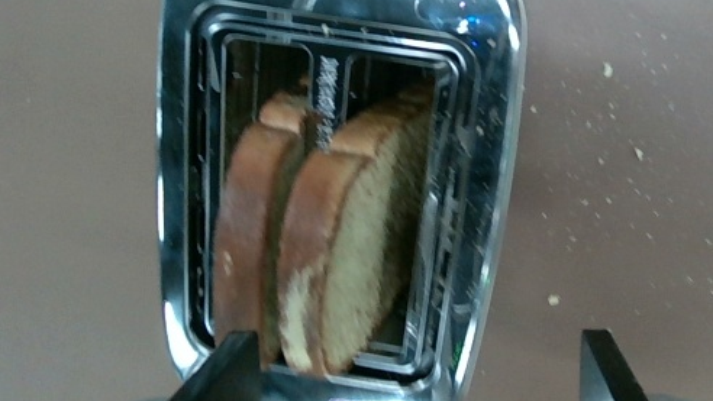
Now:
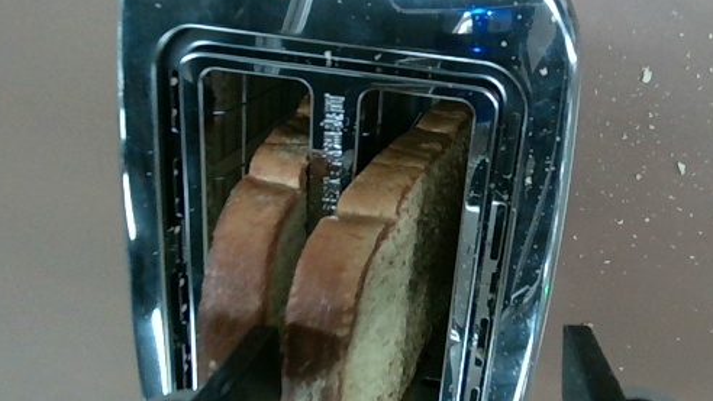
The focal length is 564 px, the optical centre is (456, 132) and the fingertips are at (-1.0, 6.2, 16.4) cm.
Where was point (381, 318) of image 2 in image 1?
[360, 238]
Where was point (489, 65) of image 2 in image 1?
[450, 38]
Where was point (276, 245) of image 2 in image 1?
[279, 169]
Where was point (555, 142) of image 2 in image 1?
[502, 101]
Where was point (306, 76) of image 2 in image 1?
[307, 44]
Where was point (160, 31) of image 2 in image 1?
[194, 4]
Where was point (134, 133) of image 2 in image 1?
[169, 88]
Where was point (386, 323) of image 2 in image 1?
[364, 245]
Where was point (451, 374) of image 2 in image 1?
[417, 296]
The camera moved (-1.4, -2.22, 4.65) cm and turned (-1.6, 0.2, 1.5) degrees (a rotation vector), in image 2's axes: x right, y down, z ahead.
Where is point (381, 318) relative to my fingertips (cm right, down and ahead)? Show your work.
Match in image 1: (360, 238)
Lens distortion: small
Corrected for the turn = (360, 238) rotated by (1.6, -0.2, -1.5) degrees = (361, 224)
Disparity in y = 224 - 318 = -94 px
Pixels from centre = 224 - 132 = 92 px
Depth = (focal length * move down - pixels from centre * move ahead) / disparity = (564 * (-2.22) - 92 * 4.65) / (-94) = (-1252.08 - 427.8) / (-94) = -1679.88 / (-94) = 17.9 cm
Right of the camera = (x - centre x) * depth / focal length = (381 - 456) * 17.9 / 564 = -2.4 cm
Down from the camera = (y - centre y) * depth / focal length = (318 - 132) * 17.9 / 564 = 5.9 cm
Offset = (right, down, depth) - fingertips = (-2.4, 5.9, 17.9) - (-1.0, 6.2, 16.4) = (-1.4, -0.3, 1.5) cm
Is that point where the fingertips would close? maybe
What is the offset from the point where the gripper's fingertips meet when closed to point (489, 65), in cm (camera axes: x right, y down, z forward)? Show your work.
Match in image 1: (450, 38)
Lens distortion: small
Corrected for the turn = (450, 38) rotated by (1.6, -0.2, -1.5) degrees = (445, 22)
Disparity in x = 445 - 489 = -44 px
Pixels from centre = 445 - 456 = -11 px
Depth = (focal length * move right - pixels from centre * move ahead) / disparity = (564 * (-1.4) - (-11) * 4.65) / (-44) = (-789.6 - (-51.15)) / (-44) = -738.45 / (-44) = 16.8 cm
Right of the camera = (x - centre x) * depth / focal length = (489 - 456) * 16.8 / 564 = 1.0 cm
Down from the camera = (y - centre y) * depth / focal length = (65 - 132) * 16.8 / 564 = -2.0 cm
Offset = (right, down, depth) - fingertips = (1.0, -2.0, 16.8) - (-1.0, 6.2, 16.4) = (2.0, -8.2, 0.4) cm
Is that point where the fingertips would close? no
